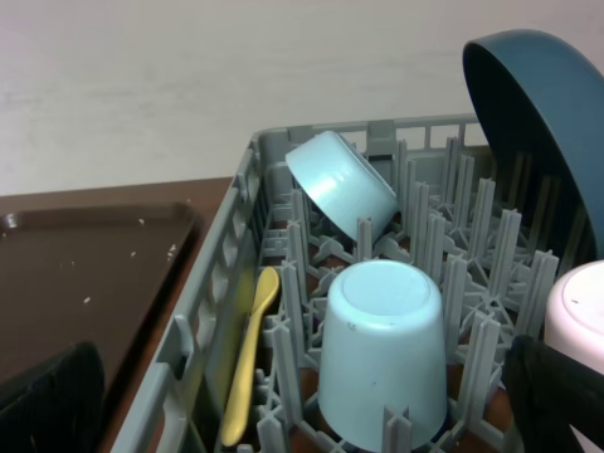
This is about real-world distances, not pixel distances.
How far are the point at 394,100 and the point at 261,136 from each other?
0.688 ft

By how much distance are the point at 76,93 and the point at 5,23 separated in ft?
0.369

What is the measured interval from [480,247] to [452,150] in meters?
0.150

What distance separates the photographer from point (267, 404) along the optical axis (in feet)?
0.865

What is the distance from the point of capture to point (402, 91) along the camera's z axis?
1.837ft

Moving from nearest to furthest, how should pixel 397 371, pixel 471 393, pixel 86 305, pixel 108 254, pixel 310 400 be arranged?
1. pixel 397 371
2. pixel 471 393
3. pixel 310 400
4. pixel 86 305
5. pixel 108 254

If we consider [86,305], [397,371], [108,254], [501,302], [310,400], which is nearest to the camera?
[397,371]

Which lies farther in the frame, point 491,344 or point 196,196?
point 196,196

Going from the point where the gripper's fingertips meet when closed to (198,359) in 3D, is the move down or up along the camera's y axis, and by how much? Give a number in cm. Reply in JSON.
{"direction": "down", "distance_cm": 4.1}

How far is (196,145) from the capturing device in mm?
597

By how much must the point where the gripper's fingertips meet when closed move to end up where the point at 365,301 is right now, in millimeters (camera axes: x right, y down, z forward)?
(33, 2, 106)

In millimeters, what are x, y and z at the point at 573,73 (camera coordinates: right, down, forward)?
(167, -94, 251)

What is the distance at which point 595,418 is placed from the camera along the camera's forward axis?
64 millimetres

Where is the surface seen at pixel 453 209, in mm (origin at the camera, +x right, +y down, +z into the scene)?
(170, -19, 459)

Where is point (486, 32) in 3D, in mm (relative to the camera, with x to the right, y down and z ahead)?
(237, -250, 524)

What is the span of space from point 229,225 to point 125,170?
377mm

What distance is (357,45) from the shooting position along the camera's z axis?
53.1 centimetres

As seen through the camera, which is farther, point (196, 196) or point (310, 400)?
point (196, 196)

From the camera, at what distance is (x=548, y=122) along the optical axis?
0.785ft

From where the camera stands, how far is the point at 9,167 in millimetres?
616

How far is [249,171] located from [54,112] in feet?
1.165

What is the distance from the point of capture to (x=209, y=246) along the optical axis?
27.8 centimetres

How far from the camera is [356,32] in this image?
522mm

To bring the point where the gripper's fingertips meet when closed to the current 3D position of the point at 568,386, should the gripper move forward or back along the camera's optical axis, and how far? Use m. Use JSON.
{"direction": "back", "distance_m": 0.023}

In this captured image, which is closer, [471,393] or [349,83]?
[471,393]

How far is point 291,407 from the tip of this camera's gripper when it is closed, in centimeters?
17.3

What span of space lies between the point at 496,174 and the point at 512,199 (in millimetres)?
37
